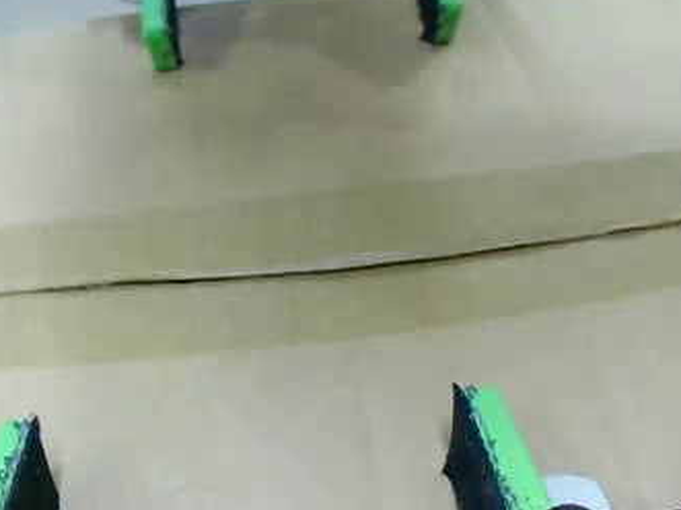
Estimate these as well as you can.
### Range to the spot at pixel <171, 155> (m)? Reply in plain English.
Approximately 0.212 meters.

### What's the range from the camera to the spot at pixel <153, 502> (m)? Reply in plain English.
0.146 meters or so.

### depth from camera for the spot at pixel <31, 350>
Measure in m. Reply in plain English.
0.168 meters, roughly.

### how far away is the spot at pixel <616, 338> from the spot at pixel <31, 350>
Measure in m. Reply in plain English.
It comes to 0.142 meters.

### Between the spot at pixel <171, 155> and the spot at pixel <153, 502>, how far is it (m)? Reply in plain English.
0.104 meters or so.

